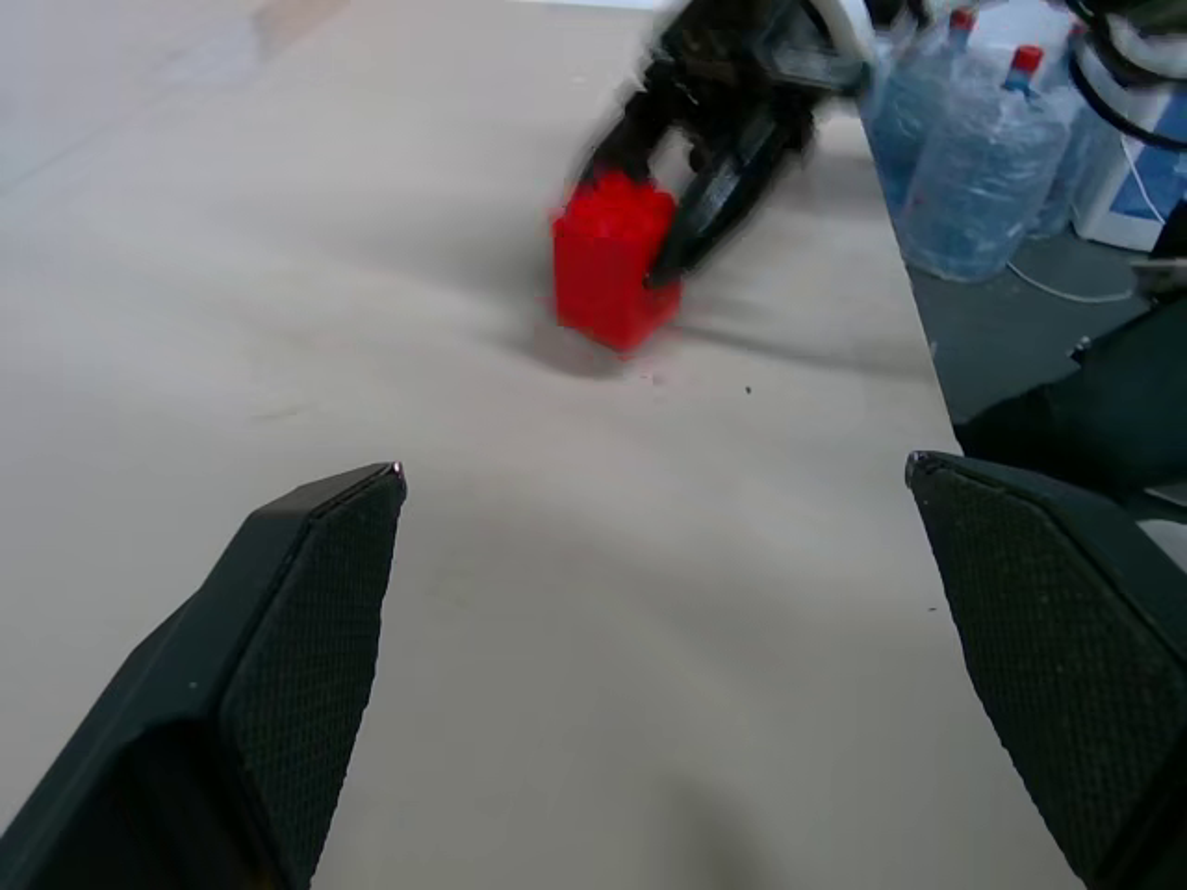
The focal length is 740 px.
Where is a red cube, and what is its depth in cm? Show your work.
Pixel: (616, 221)
Endpoints: (614, 173), (619, 349)
Apparent span = sqrt((619 - 614)**2 + (349 - 173)**2) = 176 px
Real span ~ 5.4 cm
Distance from the camera = focal length * real span / apparent span = 740 * 5.4 / 176 = 22.7 cm
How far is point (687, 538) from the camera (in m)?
0.180
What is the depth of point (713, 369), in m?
0.232
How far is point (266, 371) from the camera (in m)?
0.220
